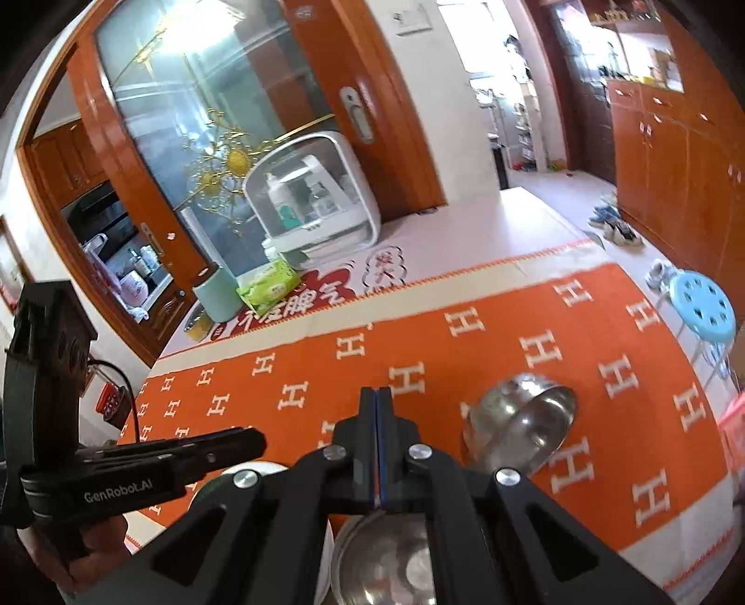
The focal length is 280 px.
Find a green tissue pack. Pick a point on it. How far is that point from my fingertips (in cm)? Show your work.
Where the fingertips would meet: at (375, 398), depth ≈ 12.9 cm
Green tissue pack: at (278, 280), depth ≈ 61.5 cm
Ahead = object depth − fingertip depth = 61.5 − 12.9 = 48.6 cm
Right of the fingertips ≈ -21.7 cm
Down from the fingertips ≈ -12.8 cm
Total distance = √(ahead² + right² + down²) = √(48.6² + (-21.7)² + (-12.8)²) = 54.7 cm
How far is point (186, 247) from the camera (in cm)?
80.0
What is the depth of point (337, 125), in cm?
58.4
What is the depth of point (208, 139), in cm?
58.7
